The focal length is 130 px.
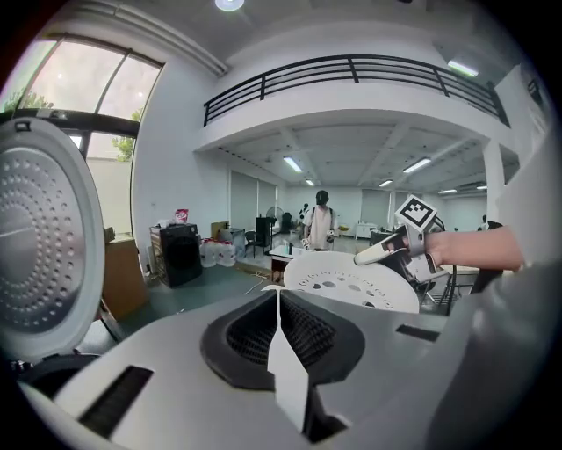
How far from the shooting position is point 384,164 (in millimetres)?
3295

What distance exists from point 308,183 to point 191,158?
4658mm

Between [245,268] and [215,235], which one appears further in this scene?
[215,235]

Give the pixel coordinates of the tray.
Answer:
[346, 284]

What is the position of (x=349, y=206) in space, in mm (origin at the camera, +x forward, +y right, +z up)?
(5546, 3236, 888)

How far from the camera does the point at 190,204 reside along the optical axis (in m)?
2.60

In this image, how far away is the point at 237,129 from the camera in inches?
73.63

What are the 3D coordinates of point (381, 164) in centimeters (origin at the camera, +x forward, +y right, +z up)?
(333.0, 327.3, 192.0)

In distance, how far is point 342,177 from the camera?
5162 mm

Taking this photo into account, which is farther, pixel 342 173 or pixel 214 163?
pixel 342 173

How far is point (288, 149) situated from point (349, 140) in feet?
4.86

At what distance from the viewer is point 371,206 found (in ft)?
16.97

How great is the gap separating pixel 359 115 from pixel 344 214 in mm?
4916

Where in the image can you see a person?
(320, 220)

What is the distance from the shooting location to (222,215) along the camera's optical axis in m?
3.51

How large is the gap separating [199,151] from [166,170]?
37.00 inches

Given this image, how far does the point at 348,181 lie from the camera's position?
5.23m

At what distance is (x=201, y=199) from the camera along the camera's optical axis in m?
2.84

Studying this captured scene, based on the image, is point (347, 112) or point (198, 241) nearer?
point (347, 112)
